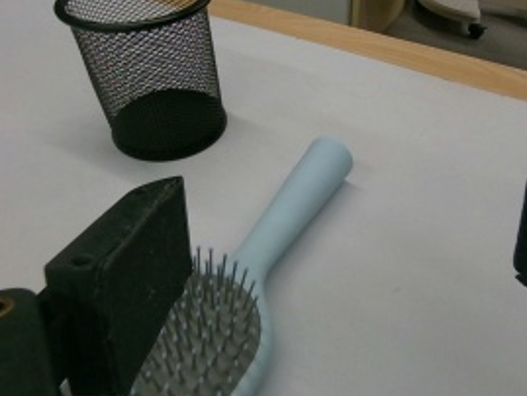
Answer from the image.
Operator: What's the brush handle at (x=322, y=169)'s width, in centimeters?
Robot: 2.4cm
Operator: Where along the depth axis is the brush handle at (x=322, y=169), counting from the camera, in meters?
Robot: 0.259m
